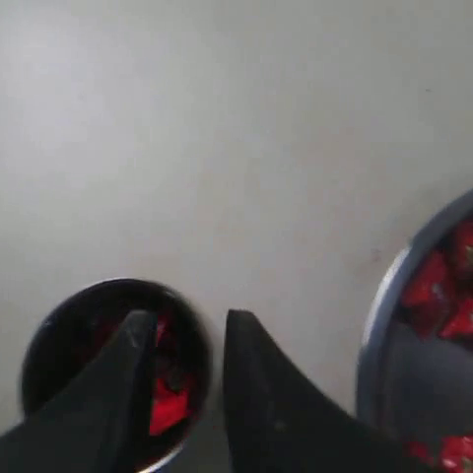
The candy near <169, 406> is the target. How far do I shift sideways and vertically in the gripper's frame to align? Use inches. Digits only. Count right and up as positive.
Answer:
[-0.3, -2.3]
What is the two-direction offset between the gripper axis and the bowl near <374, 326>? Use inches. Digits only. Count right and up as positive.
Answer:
[3.1, -1.8]
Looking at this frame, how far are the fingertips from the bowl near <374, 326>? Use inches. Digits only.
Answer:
4.6
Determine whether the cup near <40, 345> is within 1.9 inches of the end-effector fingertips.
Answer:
No.
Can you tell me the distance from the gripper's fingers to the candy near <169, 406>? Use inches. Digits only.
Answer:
3.0
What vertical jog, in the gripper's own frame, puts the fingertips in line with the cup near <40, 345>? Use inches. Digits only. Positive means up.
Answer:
-1.2
